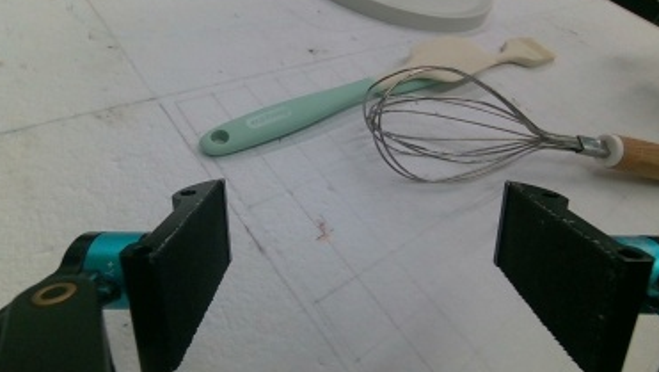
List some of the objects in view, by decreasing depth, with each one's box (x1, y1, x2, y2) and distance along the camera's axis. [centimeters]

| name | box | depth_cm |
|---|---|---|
| metal whisk | [364, 66, 609, 182] | 23.2 |
| mint green spatula | [199, 36, 554, 157] | 18.6 |

